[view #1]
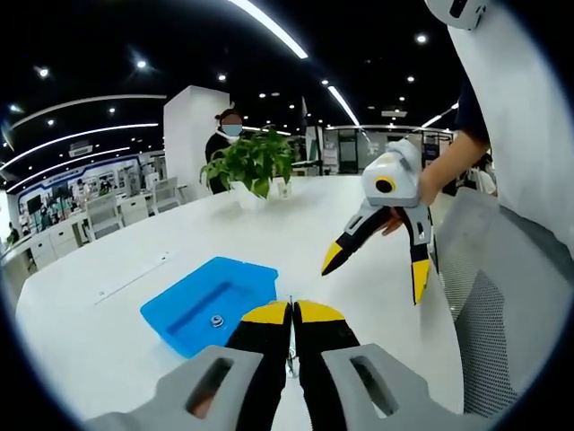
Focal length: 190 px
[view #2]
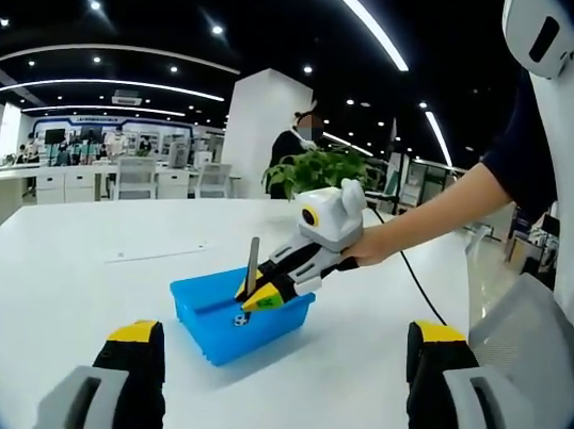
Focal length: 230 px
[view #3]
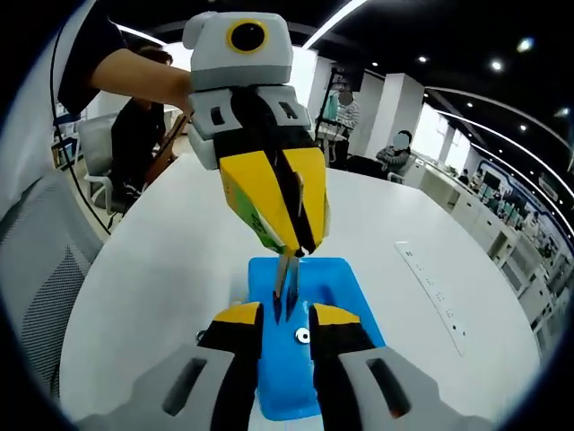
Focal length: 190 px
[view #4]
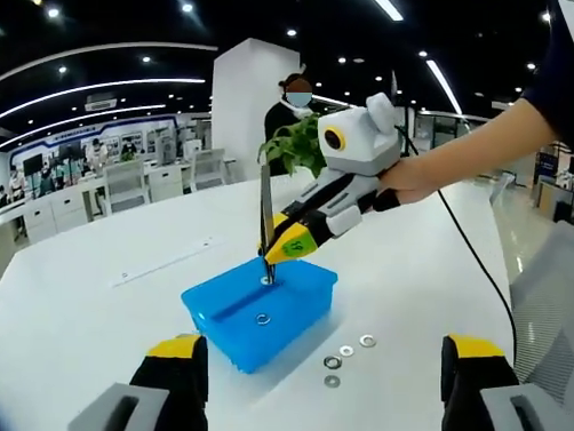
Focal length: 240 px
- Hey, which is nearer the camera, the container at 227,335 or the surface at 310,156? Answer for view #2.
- The container at 227,335
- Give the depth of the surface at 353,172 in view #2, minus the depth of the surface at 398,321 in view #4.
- 48.9 centimetres
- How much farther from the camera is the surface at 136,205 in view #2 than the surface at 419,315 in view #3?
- 54.9 centimetres
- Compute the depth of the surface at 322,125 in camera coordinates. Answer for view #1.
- Roughly 519.6 centimetres
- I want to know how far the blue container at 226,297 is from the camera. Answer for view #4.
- Roughly 30.7 centimetres
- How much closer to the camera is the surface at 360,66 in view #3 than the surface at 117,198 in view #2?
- 64.5 centimetres
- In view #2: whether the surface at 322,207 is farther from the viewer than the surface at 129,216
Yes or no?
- No
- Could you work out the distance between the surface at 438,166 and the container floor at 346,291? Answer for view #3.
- Roughly 566.5 centimetres
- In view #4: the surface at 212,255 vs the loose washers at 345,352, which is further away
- The surface at 212,255
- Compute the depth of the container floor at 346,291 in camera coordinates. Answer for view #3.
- Roughly 21.0 centimetres
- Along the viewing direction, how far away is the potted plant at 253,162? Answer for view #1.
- Roughly 65.7 centimetres
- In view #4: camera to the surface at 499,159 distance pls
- Roughly 19.1 centimetres
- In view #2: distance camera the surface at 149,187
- Roughly 209.5 centimetres
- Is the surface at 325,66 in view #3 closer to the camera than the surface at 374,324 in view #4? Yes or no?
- No
